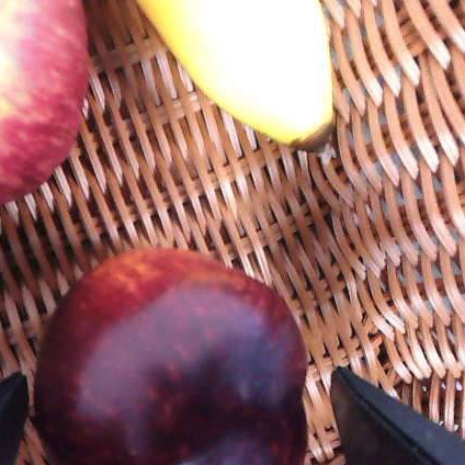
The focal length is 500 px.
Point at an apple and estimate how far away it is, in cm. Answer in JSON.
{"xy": [169, 414], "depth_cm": 8.8}
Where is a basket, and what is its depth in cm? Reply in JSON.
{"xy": [388, 241], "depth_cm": 13.9}
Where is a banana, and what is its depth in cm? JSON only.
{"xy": [254, 54], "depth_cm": 11.6}
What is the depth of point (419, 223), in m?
0.129
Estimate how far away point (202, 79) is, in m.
0.124
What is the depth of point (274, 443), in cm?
9.4
